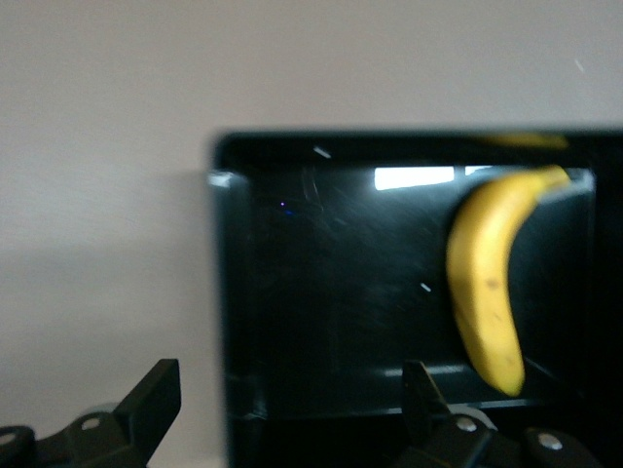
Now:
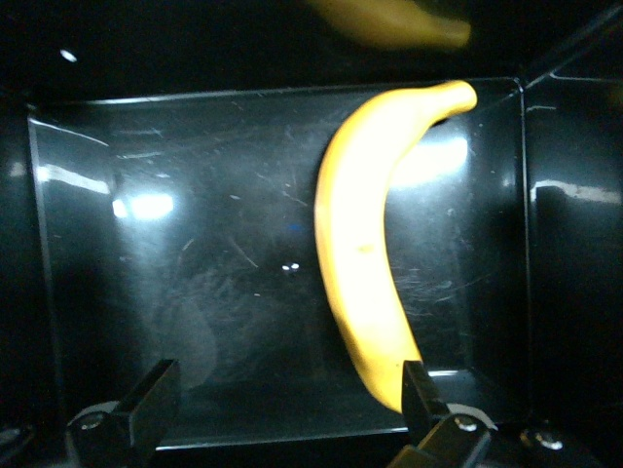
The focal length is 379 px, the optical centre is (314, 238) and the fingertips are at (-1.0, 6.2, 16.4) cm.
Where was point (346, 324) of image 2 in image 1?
[478, 334]
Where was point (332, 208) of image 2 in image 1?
[474, 258]
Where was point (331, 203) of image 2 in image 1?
[473, 254]
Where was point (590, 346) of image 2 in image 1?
out of view
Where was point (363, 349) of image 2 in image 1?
[488, 352]
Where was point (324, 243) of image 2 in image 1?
[462, 278]
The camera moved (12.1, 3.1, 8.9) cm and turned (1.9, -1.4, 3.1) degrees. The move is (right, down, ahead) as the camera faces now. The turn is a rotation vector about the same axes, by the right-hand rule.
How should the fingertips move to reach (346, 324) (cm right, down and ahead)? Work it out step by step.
In image 1: (478, 334)
Lens distortion: small
With the camera's turn undone = (478, 334) rotated by (-1.9, 1.4, -3.1) degrees = (496, 339)
Shift in x = 496 - 346 = 150 px
Pixels from centre = 496 - 314 = 182 px
Depth = (focal length · move right - pixels from centre · move ahead) / shift = (379 · 12.1 - 182 · 8.9) / 150 = (4585.9 - 1619.8) / 150 = 2966.1 / 150 = 19.8 cm
Right of the camera = (x - centre x) · depth / focal length = (346 - 314) · 19.8 / 379 = 1.7 cm
Down from the camera = (y - centre y) · depth / focal length = (324 - 238) · 19.8 / 379 = 4.5 cm
From the fingertips = (right, down, depth) - fingertips = (1.7, 4.5, 19.8) - (-1.0, 6.2, 16.4) = (2.7, -1.7, 3.4) cm
Would the fingertips close on that exact spot? no
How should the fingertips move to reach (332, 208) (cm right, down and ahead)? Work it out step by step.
In image 1: (474, 258)
Lens distortion: small
With the camera's turn undone = (474, 258) rotated by (-1.9, 1.4, -3.1) degrees = (487, 262)
Shift in x = 487 - 332 = 155 px
Pixels from centre = 487 - 314 = 173 px
Depth = (focal length · move right - pixels from centre · move ahead) / shift = (379 · 12.1 - 173 · 8.9) / 155 = (4585.9 - 1539.7) / 155 = 3046.2 / 155 = 19.7 cm
Right of the camera = (x - centre x) · depth / focal length = (332 - 314) · 19.7 / 379 = 0.9 cm
Down from the camera = (y - centre y) · depth / focal length = (208 - 238) · 19.7 / 379 = -1.6 cm
From the fingertips = (right, down, depth) - fingertips = (0.9, -1.6, 19.7) - (-1.0, 6.2, 16.4) = (1.9, -7.8, 3.3) cm
Would the fingertips close on that exact spot? no
